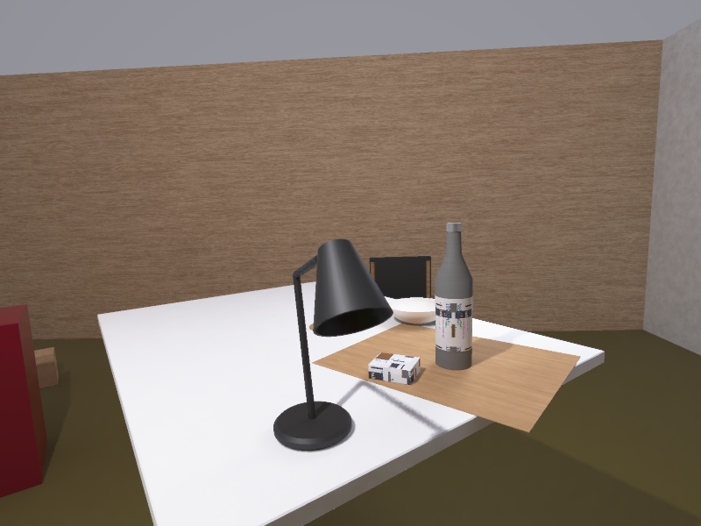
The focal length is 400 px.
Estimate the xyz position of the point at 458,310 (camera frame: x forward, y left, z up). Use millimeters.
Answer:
(799, -218, -96)

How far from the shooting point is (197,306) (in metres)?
1.46

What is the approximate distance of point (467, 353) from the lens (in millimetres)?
817

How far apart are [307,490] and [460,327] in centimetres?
44.8

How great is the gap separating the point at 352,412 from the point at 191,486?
0.869ft

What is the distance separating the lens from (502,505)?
5.166ft

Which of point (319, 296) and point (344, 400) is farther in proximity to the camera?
point (344, 400)

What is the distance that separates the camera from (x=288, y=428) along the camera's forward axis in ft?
1.93

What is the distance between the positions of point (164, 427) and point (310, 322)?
60.4 cm

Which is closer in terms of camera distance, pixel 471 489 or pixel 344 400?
pixel 344 400

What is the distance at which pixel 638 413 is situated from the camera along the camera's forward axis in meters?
2.22

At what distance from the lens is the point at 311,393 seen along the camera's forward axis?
0.62 meters

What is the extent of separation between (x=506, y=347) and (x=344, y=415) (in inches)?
19.46

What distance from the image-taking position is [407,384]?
757 millimetres

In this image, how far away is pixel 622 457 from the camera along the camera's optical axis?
184.6 cm

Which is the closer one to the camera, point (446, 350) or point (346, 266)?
point (346, 266)

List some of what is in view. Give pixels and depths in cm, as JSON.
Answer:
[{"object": "bottle", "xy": [454, 306], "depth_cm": 79.8}, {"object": "bowl", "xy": [414, 307], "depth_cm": 125.4}, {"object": "box", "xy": [394, 368], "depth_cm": 76.4}]

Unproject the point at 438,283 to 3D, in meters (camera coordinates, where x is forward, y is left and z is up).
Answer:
(0.815, -0.181, -0.042)
